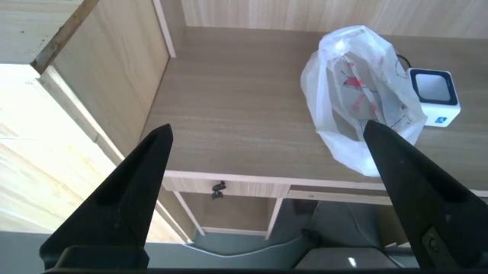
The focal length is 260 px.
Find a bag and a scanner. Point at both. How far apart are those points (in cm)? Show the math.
Bag: pixel (362, 90), depth ≈ 57.0 cm
Scanner: pixel (434, 95), depth ≈ 50.6 cm
Difference across the image ≈ 11.6 cm
Depth difference = 57.0 - 50.6 = 6.4 cm
Straight-line distance = sqrt(difference across the image^2 + depth difference^2) = sqrt(11.6^2 + 6.4^2) = 13.2 cm
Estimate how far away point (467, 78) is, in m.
0.617
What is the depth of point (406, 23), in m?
0.668
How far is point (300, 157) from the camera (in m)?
0.487
